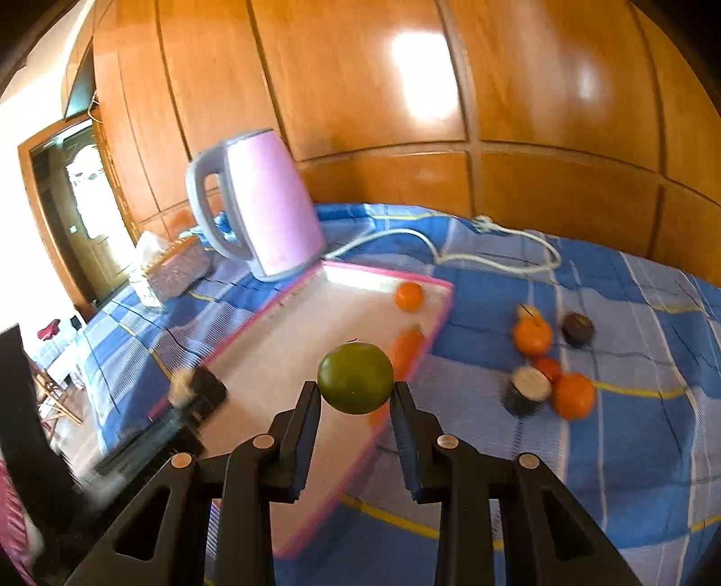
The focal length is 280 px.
[request] The point at (323,509) or the point at (415,174): which one is farther away from the camera?
[reply] the point at (415,174)
[request] closest to cam between the point at (501,445) and the point at (543,289)?
[reply] the point at (501,445)
[request] Going by depth from the camera, is the point at (397,253) the nearer one relative to the point at (471,469)? Yes or no?
[reply] no
[request] How far is the point at (273,513) from me, looking through this camera? A rough figure will do. Spell it out.
[reply] one hundred fifty-five millimetres
